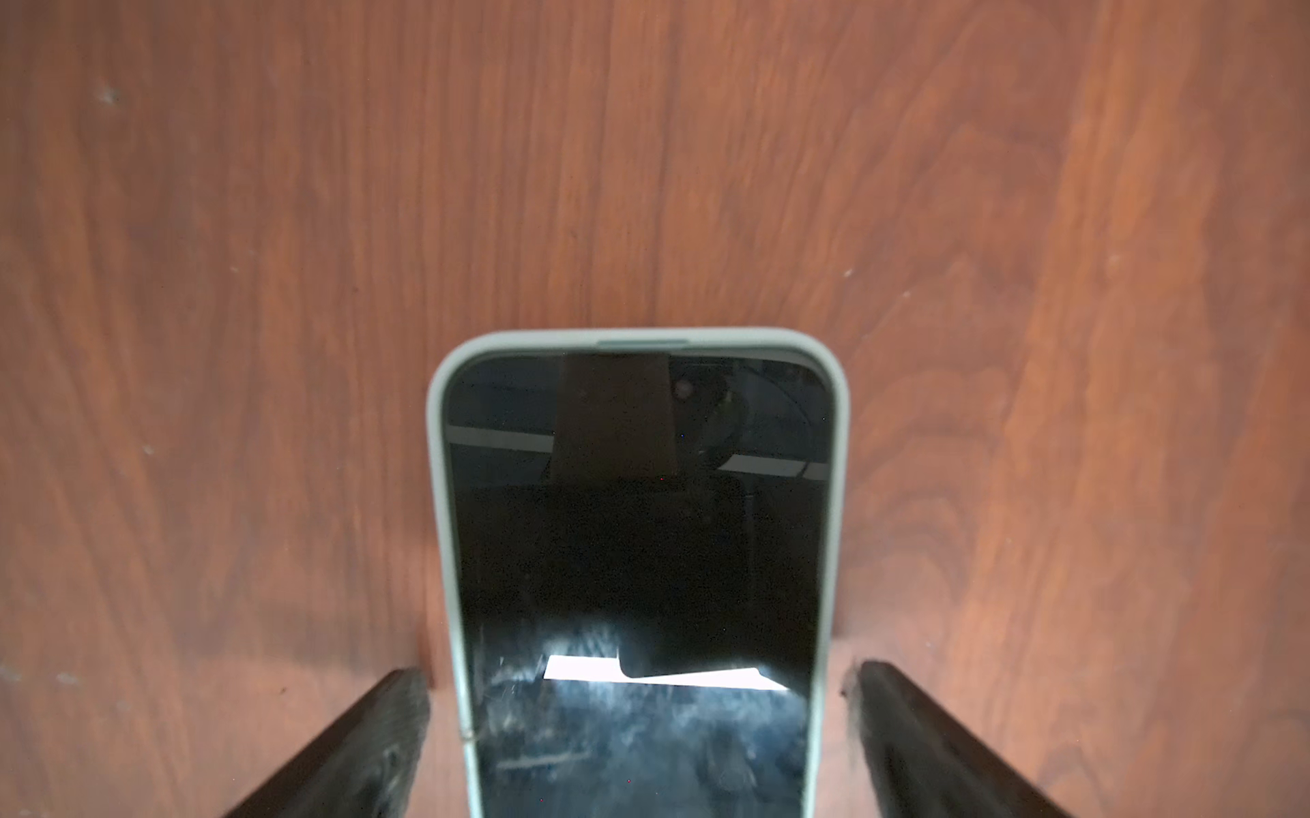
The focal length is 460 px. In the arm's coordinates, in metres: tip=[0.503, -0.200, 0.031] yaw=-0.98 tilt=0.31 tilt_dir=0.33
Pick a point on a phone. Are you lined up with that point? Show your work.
Phone: pixel (637, 531)
Where the gripper would land: (645, 665)
Gap right in the image ≈ -0.001 m
Gap up in the image ≈ 0.029 m
Image right, in the arm's axes = (cos(yaw), sin(yaw)) = (cos(-0.98), sin(-0.98)) = (0.557, -0.830)
Image up, in the arm's axes = (-sin(yaw), cos(yaw)) = (0.830, 0.557)
Move = gap right × image right + gap up × image up = -0.001 × (0.557, -0.830) + 0.029 × (0.830, 0.557) = (0.024, 0.017) m
New position = tip + move = (0.503, -0.200) + (0.024, 0.017) = (0.527, -0.183) m
Length of the move = √(0.024² + 0.017²) = 0.029 m
Lined up (within 0.02 m)? 0.029 ≥ 0.02, so no
